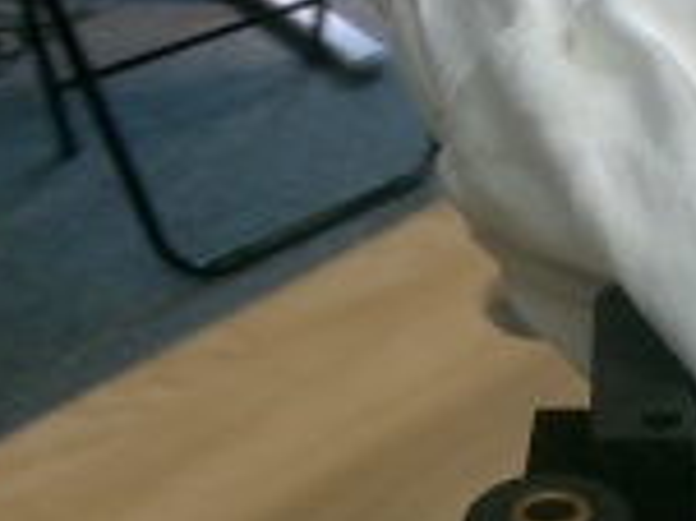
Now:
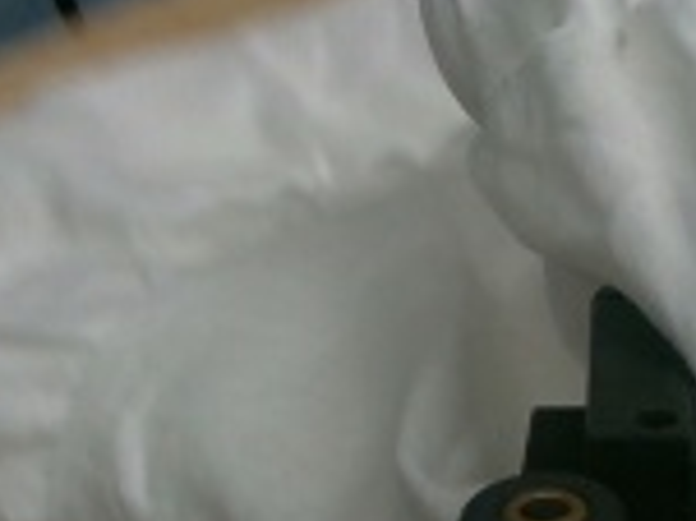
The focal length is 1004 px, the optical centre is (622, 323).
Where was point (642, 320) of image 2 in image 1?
on the gripper
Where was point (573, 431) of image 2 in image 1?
on the gripper
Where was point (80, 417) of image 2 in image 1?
out of view
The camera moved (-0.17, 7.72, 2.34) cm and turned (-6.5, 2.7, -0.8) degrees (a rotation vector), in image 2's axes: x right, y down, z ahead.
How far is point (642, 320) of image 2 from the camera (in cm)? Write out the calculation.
Match in image 1: it moves with the camera, so can't triangulate
Depth by eye ≈ 9.8 cm
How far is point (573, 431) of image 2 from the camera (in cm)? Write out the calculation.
Match in image 1: it moves with the camera, so can't triangulate
Depth by eye ≈ 9.0 cm
